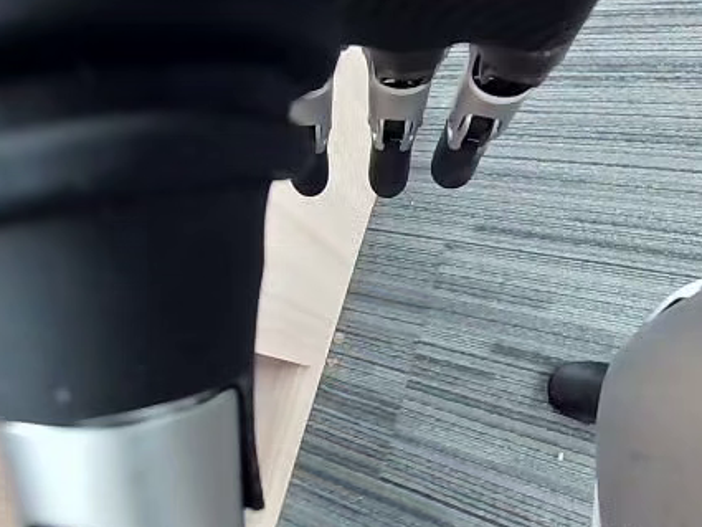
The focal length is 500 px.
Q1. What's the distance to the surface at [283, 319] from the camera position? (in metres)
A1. 0.614 m

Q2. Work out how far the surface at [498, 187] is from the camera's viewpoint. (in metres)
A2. 0.690 m

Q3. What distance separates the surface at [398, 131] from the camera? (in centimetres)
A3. 17.2 cm

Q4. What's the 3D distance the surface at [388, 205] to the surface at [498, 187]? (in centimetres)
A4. 14.8 cm

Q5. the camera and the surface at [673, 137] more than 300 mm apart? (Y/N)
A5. Y

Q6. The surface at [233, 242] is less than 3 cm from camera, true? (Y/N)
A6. N

